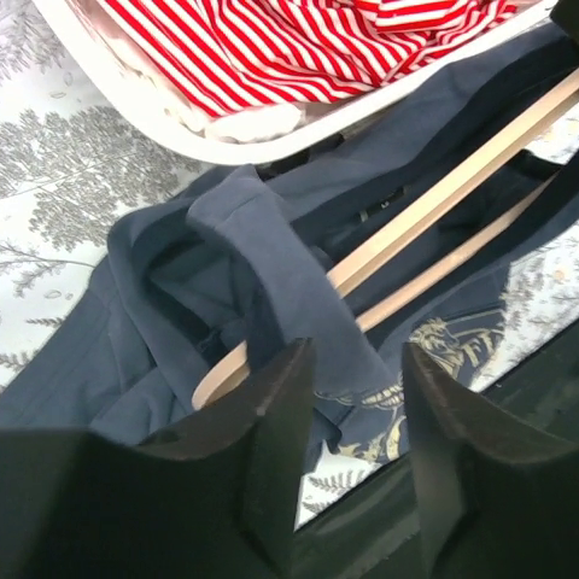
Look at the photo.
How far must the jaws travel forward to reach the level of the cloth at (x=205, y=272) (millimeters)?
around 120 mm

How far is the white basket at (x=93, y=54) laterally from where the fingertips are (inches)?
5.0 in left

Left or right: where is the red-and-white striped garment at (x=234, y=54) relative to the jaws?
left

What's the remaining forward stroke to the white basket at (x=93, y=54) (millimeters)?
around 148 mm

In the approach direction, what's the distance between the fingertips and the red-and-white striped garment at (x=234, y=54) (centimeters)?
around 21.2 cm

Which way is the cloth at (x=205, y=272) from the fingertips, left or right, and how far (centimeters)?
9.8 cm left

